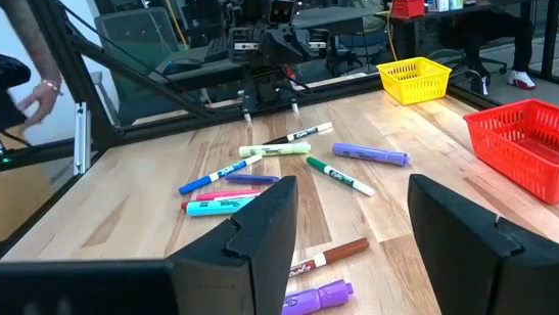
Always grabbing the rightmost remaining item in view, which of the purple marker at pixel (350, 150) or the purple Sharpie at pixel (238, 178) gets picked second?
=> the purple Sharpie
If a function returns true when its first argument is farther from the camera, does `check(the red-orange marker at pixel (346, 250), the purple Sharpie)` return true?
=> no
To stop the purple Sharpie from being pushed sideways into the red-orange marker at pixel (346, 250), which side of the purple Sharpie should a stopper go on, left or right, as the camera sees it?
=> right
